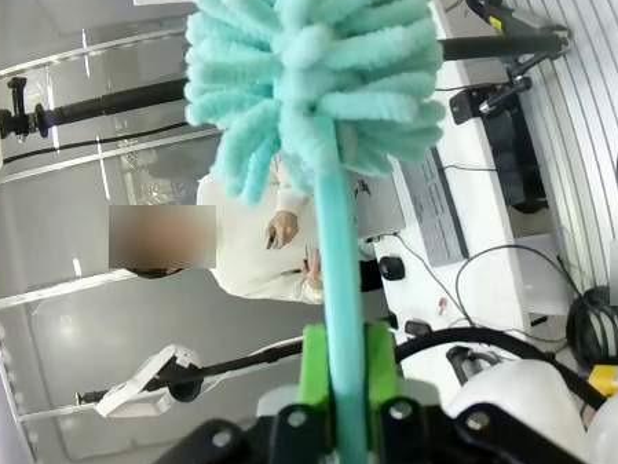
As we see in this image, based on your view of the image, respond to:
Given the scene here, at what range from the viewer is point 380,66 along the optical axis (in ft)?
0.378

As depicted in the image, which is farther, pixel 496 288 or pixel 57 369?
pixel 57 369

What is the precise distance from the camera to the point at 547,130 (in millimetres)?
683

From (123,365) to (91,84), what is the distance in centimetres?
148.2

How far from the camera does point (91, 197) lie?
2.340 meters

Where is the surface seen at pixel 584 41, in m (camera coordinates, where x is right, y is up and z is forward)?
(0.371, 0.249, 0.568)

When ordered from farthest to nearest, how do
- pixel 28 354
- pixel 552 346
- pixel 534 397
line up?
pixel 28 354
pixel 552 346
pixel 534 397

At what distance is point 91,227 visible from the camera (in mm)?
2314

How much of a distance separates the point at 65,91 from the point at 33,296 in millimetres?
1105

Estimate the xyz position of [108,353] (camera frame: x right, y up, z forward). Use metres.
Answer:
(-0.954, -0.585, 2.220)

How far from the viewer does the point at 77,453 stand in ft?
7.009

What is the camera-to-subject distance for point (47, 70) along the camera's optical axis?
7.906 ft

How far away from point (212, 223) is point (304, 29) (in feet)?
4.383

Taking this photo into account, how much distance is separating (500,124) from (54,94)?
95.93 inches

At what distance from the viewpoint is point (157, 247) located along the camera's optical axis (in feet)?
4.453

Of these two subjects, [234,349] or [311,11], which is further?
[234,349]

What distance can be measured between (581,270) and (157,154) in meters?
2.173

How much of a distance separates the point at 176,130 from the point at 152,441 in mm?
1578

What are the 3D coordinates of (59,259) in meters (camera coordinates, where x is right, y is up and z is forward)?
(-1.222, -0.142, 2.257)

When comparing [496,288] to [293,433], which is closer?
[293,433]

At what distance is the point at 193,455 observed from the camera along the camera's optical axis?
9.0 cm

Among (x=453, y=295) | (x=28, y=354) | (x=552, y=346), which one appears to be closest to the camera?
(x=552, y=346)

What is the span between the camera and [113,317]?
2252 mm
